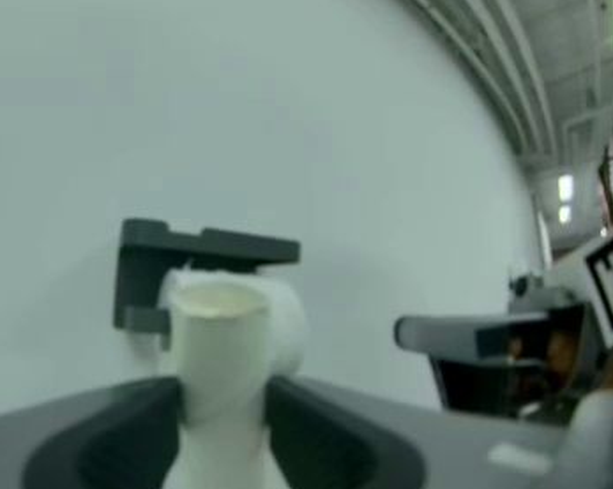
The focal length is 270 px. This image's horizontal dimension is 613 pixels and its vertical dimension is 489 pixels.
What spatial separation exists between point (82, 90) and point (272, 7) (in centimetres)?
45.4

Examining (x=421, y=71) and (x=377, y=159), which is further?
(x=421, y=71)

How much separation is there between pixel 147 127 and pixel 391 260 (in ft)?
1.577

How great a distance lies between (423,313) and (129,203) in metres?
0.622

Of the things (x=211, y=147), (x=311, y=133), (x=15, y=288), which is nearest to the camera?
(x=15, y=288)

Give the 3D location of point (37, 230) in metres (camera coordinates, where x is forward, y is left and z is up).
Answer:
(0.173, 0.255, 0.015)

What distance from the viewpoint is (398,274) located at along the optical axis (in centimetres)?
55.6

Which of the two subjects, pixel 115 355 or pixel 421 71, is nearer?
pixel 115 355

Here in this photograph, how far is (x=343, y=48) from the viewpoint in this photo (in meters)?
0.595

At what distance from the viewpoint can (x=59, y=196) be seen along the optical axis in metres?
0.190

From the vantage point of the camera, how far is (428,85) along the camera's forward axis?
3.147 ft

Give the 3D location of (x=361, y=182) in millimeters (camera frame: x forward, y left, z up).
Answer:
(515, -105, 115)

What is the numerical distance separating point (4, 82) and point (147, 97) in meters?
0.182

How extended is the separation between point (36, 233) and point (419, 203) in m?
0.735

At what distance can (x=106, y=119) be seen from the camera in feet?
0.758

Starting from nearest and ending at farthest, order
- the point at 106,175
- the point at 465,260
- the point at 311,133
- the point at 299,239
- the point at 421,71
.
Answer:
the point at 106,175
the point at 299,239
the point at 311,133
the point at 465,260
the point at 421,71

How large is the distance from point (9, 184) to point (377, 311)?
56.8 cm

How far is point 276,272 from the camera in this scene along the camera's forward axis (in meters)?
0.357

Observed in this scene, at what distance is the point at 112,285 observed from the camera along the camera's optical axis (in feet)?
0.715

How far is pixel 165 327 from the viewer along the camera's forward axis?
0.175 meters

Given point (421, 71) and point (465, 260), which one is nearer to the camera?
point (465, 260)

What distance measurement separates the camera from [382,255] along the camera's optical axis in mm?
525

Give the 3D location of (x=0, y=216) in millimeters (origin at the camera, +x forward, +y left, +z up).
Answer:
(147, 287, 30)
